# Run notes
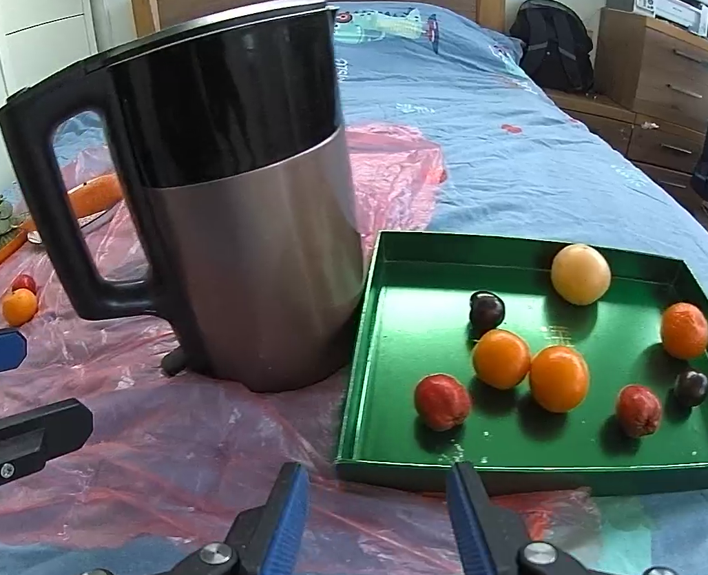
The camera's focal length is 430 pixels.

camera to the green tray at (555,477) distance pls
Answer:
18.4 cm
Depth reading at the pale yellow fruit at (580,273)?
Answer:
30.5 cm
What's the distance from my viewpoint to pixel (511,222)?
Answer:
42.2 cm
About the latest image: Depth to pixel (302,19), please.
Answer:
17.2 cm
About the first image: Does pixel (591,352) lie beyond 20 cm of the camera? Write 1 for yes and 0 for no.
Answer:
1
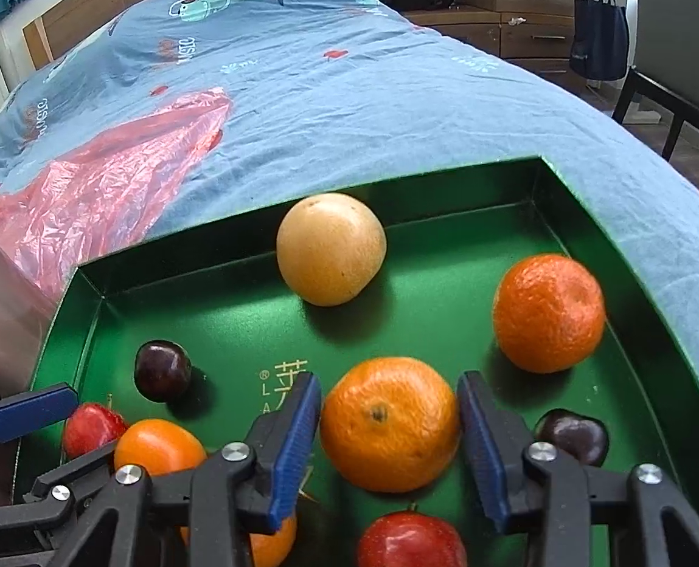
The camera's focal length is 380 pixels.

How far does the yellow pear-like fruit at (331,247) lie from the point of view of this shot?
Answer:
15.6 cm
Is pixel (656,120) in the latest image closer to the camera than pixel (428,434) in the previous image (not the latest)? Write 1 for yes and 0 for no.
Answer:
0
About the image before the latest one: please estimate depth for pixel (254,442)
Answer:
23.6 cm
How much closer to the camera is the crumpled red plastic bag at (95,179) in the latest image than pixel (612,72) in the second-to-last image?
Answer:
103.3 cm
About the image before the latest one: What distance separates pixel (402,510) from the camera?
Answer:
19.6 cm
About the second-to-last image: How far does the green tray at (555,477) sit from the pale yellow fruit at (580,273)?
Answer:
18.0 cm
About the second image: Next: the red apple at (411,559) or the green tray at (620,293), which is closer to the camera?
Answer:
the red apple
